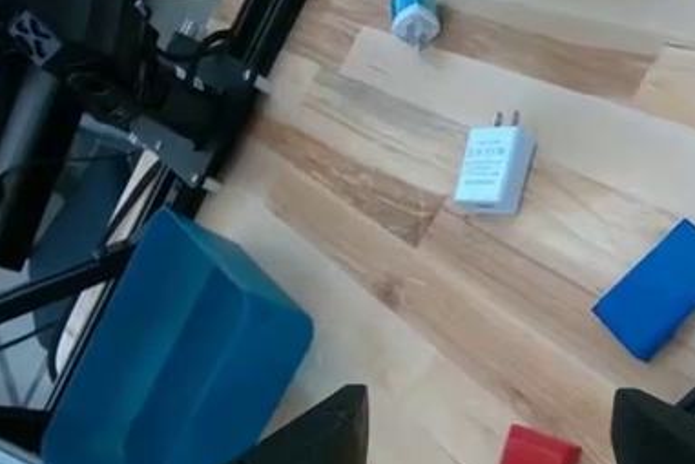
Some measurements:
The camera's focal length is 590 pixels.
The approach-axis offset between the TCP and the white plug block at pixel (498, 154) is 26.2 cm.
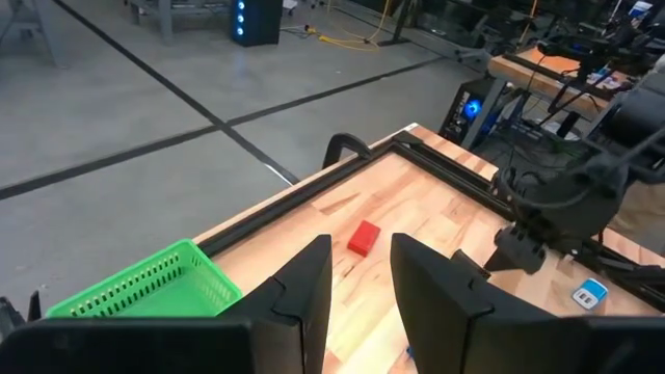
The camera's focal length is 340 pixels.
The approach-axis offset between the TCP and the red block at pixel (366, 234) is 40.0 cm.
